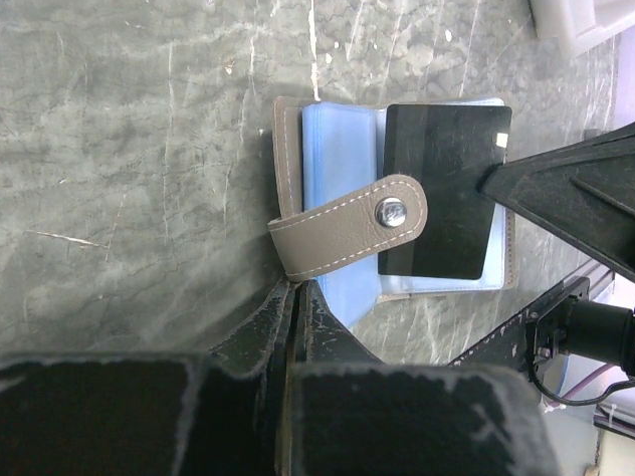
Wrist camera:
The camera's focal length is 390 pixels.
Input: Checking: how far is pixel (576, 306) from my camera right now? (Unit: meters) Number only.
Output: 0.431
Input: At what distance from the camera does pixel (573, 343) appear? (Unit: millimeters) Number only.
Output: 425
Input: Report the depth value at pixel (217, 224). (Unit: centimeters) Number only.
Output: 14.9
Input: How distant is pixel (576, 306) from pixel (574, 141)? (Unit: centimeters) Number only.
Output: 18.8
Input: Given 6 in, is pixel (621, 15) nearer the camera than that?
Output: No
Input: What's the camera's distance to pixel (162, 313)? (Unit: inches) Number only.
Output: 5.4
